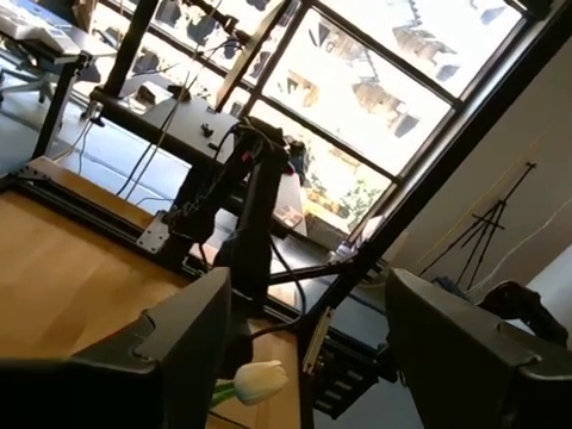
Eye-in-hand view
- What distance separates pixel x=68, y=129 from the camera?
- 280.3 centimetres
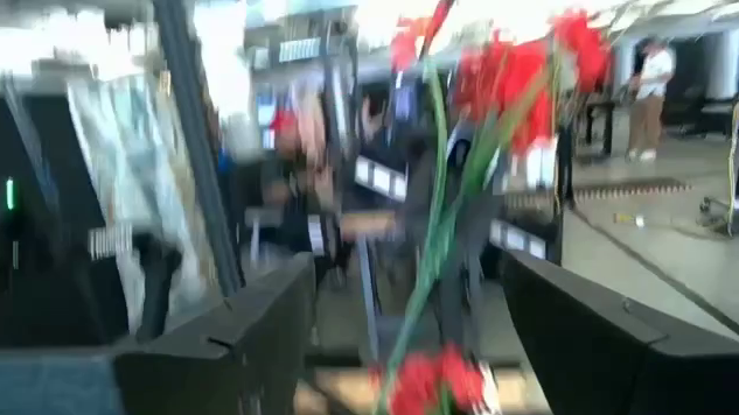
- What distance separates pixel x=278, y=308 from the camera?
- 8.5 centimetres
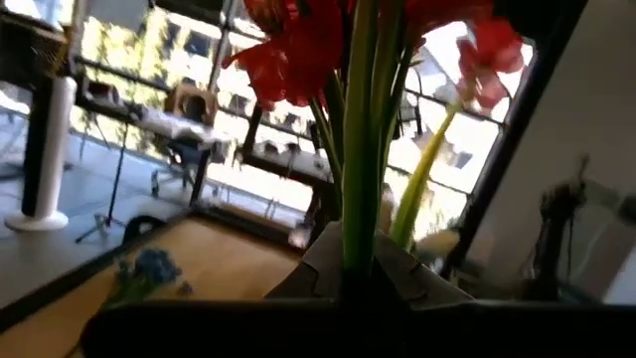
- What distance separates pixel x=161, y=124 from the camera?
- 206.2 centimetres
